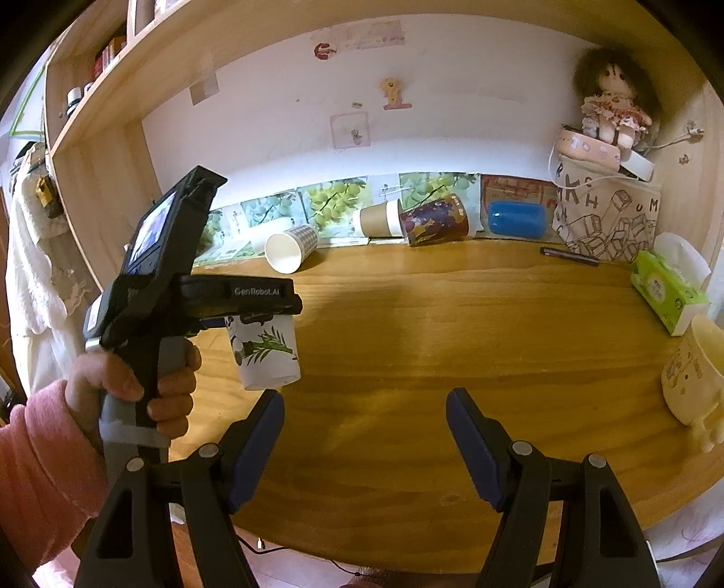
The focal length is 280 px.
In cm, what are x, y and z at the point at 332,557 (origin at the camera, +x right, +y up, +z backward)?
(-2.4, -16.8, -14.2)

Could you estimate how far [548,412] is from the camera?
7.85 inches

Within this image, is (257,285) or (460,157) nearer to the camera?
(257,285)

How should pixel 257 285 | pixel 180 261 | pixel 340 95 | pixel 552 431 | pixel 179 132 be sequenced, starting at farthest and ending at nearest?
pixel 179 132 > pixel 340 95 > pixel 552 431 > pixel 257 285 > pixel 180 261

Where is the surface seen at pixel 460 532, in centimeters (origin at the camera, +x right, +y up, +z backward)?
(6.6, -14.8, -14.4)

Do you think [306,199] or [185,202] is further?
[306,199]

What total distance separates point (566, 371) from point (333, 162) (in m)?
0.52

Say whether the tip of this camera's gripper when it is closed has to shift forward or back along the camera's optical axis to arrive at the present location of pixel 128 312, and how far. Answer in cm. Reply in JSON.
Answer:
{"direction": "back", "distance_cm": 3.6}

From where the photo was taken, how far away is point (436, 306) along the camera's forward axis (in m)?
0.33

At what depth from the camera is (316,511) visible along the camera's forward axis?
0.563 feet

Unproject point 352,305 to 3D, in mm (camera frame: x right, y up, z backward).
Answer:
(-17, 18, -360)

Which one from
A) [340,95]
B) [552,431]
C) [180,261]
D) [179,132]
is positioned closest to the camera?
[180,261]

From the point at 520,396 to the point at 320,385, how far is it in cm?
19.1

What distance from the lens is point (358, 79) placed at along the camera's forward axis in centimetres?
36.9

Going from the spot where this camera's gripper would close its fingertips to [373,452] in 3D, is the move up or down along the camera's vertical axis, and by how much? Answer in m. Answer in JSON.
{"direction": "down", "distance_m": 0.070}

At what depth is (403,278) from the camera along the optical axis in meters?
0.39

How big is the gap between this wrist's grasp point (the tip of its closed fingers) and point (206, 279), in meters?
0.10

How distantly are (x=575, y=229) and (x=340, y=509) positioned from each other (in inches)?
20.58

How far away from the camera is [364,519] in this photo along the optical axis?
0.537ft

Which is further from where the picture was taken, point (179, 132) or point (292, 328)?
point (179, 132)

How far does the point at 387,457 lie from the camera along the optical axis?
201 millimetres

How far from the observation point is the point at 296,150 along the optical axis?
48.2cm

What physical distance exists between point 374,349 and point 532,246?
352 millimetres

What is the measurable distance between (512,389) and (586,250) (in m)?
0.33

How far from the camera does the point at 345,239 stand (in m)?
0.52

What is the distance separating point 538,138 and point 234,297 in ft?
1.84

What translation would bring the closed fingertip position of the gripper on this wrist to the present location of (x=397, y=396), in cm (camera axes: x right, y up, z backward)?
(2.7, -3.4, -11.5)
